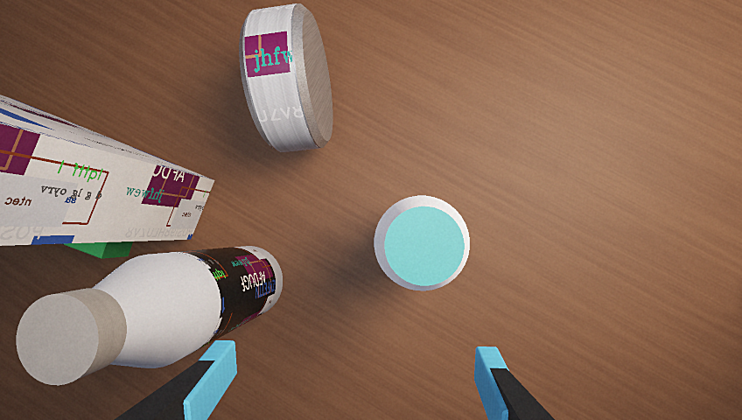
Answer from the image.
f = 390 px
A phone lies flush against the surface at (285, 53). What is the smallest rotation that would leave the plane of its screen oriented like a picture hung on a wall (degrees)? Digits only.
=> 88
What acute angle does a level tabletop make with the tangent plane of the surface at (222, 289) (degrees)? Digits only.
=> 90
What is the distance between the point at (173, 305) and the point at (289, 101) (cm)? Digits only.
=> 11.5
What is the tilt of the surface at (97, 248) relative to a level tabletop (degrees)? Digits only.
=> 1
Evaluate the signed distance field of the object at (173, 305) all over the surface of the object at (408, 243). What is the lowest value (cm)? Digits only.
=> 7.8
